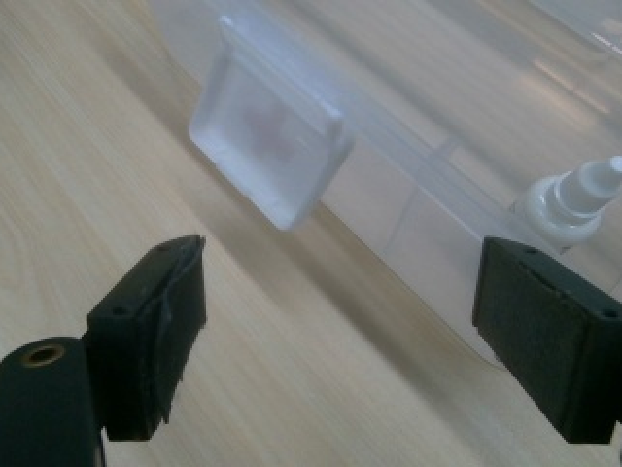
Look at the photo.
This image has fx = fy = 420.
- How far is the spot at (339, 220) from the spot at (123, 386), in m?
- 0.173 m
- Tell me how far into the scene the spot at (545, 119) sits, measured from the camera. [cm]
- 26.0 cm
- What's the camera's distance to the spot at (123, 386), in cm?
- 6.8 cm
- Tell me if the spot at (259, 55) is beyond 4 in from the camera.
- Yes
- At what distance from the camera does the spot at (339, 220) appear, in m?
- 0.232 m
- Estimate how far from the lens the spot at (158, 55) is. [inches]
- 10.6 in
